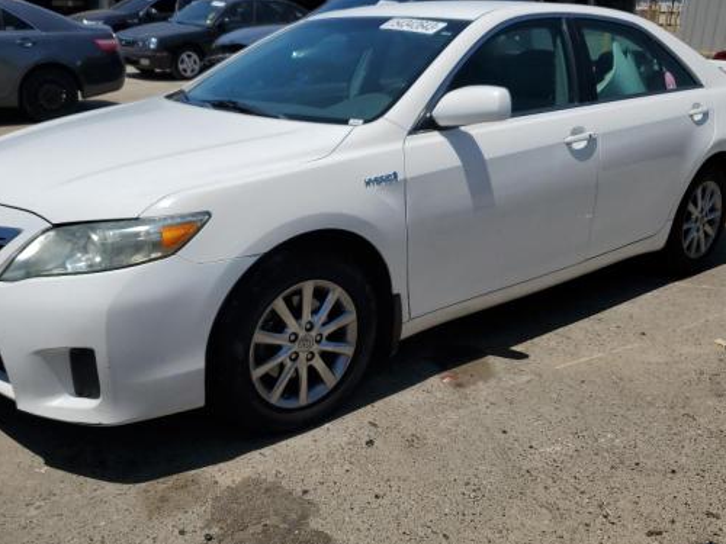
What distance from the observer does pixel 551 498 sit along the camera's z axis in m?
2.78

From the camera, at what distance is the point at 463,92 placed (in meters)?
3.18

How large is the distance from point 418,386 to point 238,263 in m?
1.18

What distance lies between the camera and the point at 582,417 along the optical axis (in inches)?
130

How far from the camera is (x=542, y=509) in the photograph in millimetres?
2715

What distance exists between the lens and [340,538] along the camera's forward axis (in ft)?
8.34

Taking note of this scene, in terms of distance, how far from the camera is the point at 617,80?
165 inches

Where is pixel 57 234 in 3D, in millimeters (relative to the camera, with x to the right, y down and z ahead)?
(-990, -122, 2588)

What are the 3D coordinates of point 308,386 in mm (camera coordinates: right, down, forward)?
(-211, 443, 3119)

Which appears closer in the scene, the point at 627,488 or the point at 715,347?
the point at 627,488

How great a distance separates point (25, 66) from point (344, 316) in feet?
24.8

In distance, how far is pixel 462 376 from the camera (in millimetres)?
3615

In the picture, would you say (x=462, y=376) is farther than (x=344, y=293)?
Yes

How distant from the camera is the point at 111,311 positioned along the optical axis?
8.19ft

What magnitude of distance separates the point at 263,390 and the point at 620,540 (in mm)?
1298

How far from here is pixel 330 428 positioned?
124 inches

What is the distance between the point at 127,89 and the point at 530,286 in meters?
10.3

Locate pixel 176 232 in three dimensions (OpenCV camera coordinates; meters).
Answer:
(-0.60, -0.13, 2.57)

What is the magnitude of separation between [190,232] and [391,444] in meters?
1.12

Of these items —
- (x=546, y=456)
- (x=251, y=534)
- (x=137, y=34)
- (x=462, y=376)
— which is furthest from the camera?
(x=137, y=34)

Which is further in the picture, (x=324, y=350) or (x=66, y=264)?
(x=324, y=350)

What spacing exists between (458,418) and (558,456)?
427 millimetres

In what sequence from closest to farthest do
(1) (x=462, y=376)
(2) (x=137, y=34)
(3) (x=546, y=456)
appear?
(3) (x=546, y=456) → (1) (x=462, y=376) → (2) (x=137, y=34)
